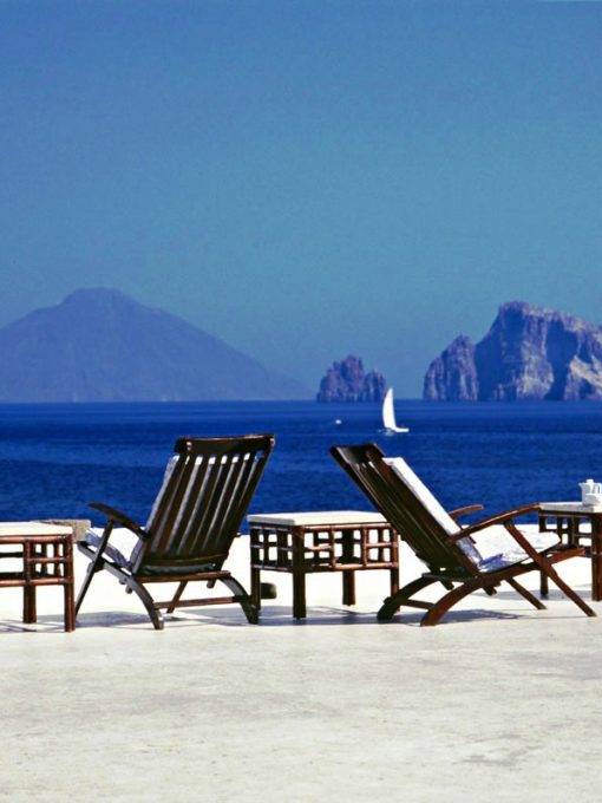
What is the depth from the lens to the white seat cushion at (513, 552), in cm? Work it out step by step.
Edges: (479, 554), (556, 534)
Real size across the line of sight: about 35.0 cm
Size in the image = sqrt((556 - 479)^2 + (554 - 534)^2) = 80 px
Focal length: about 1720 px
Depth = focal length * real size / size in the image = 1720 * 35.0 / 80 = 752.5 cm
